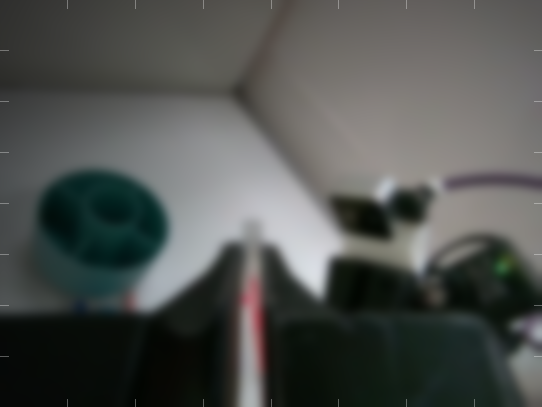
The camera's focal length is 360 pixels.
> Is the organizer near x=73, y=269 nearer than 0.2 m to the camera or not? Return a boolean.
False
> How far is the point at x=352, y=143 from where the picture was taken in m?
0.835
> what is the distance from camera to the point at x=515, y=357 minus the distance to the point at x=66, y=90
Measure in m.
-0.203
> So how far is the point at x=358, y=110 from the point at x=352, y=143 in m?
0.075
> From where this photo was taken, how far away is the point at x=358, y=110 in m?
0.807
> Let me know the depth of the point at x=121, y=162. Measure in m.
0.604
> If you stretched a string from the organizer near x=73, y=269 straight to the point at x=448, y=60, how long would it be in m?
0.704
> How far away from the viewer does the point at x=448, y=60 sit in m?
0.669
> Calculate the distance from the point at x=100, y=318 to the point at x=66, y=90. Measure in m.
0.736
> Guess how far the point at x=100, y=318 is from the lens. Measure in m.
0.034
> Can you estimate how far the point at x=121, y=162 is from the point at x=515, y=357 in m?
0.643
